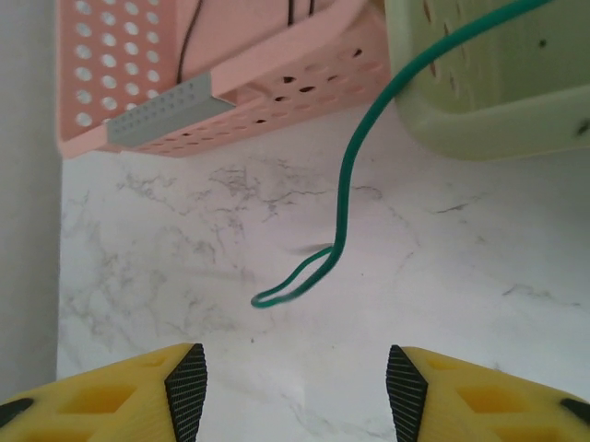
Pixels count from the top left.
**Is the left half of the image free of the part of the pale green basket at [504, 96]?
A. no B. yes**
B

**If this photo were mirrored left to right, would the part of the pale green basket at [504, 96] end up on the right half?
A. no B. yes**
A

